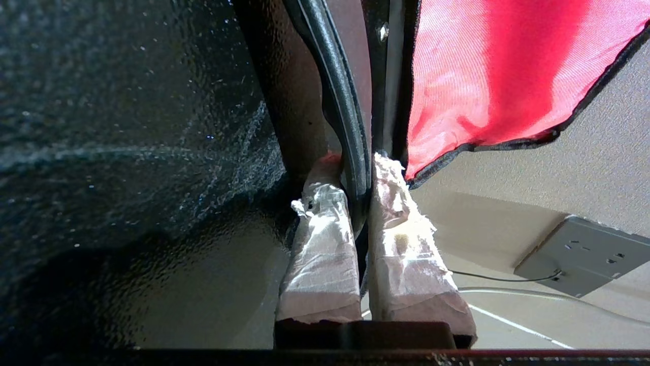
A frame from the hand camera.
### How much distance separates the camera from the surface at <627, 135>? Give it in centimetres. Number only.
27.6

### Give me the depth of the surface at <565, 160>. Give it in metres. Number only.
0.326

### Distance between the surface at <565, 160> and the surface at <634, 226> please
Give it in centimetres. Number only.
11.4

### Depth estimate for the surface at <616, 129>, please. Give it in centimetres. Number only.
27.7

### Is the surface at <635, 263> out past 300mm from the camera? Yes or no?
Yes

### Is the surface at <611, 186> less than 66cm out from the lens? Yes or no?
Yes

